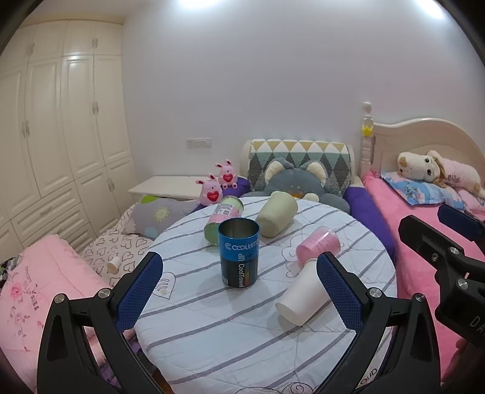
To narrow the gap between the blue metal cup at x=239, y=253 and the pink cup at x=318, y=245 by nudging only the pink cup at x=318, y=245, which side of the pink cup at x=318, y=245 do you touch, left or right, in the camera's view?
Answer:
right
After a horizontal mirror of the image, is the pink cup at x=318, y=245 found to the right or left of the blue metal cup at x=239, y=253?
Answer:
left
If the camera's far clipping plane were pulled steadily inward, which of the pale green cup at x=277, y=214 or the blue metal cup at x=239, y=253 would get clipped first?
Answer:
the pale green cup
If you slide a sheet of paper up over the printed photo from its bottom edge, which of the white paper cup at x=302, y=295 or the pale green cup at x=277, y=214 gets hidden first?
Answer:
the white paper cup
